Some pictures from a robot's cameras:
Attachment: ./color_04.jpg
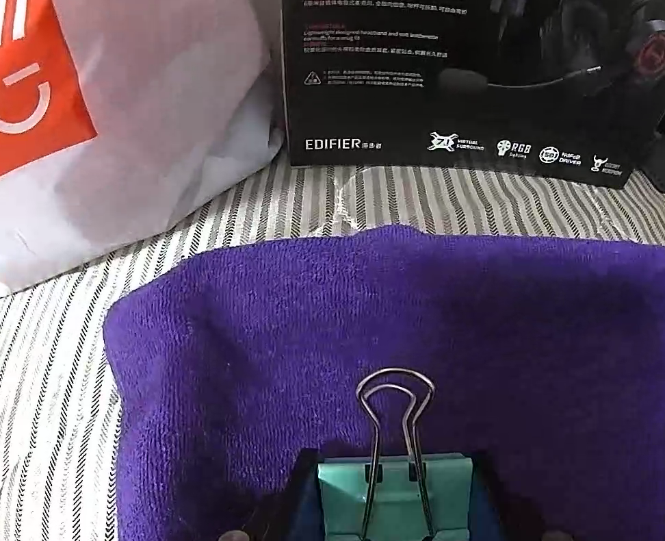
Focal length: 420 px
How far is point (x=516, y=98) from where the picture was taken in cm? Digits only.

18.8

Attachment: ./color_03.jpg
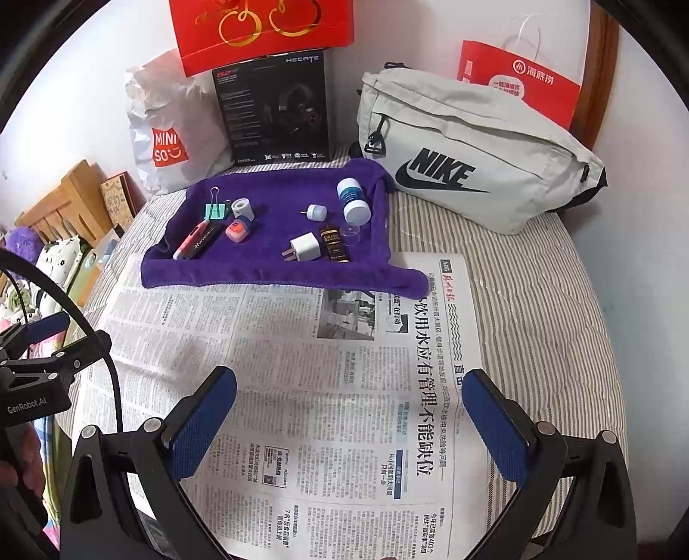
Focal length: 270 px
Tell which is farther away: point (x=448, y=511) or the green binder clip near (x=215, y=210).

green binder clip near (x=215, y=210)

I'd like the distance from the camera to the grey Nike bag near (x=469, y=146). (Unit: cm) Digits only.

29.9

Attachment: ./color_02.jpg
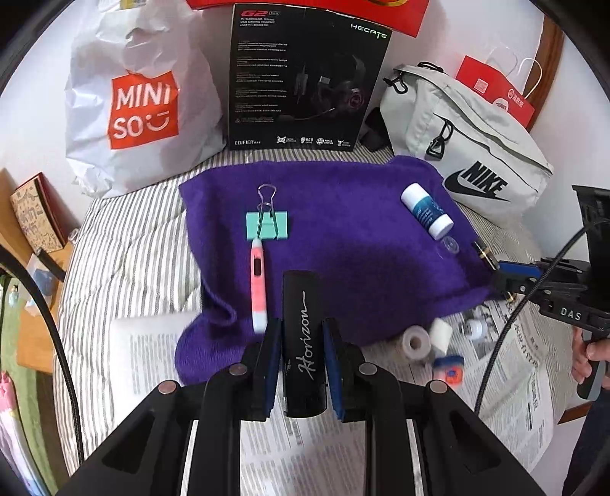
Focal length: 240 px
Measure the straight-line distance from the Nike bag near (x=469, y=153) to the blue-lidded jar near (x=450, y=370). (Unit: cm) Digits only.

31.8

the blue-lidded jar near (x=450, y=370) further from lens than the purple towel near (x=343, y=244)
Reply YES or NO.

NO

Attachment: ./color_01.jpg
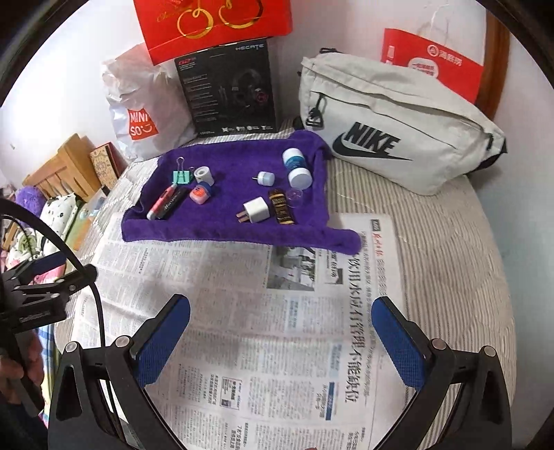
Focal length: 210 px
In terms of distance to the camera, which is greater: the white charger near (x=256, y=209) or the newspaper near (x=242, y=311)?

white charger

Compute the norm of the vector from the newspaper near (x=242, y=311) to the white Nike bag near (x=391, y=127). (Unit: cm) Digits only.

34.8

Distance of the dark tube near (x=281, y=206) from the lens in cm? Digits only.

31.7

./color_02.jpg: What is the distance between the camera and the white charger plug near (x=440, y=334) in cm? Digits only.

18.1

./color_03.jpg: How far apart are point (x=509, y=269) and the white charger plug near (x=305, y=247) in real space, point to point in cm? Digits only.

27.9

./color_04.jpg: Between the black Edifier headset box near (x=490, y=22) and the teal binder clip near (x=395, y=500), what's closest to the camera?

teal binder clip

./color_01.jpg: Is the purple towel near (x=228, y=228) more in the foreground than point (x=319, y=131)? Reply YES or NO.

YES

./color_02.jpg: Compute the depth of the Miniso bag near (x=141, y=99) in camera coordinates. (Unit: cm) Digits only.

14.8

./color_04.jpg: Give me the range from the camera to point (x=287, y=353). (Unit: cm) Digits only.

13.2

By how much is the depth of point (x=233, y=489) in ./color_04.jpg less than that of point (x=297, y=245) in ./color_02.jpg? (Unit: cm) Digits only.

13.0

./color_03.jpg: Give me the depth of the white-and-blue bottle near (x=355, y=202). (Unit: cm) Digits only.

34.2

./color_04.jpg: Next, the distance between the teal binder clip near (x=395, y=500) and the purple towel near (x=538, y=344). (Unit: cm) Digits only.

8.2

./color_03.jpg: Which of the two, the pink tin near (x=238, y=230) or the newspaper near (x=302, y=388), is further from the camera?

pink tin

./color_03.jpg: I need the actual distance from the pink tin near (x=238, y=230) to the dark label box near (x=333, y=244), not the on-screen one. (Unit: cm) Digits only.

13.9

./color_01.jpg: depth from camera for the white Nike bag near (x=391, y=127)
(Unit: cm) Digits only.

27.7

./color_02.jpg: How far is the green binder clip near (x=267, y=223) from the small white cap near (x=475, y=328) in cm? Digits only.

25.1

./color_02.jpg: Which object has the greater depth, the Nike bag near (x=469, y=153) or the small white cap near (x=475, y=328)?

Nike bag

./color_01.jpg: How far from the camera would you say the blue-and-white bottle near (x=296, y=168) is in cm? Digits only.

32.8

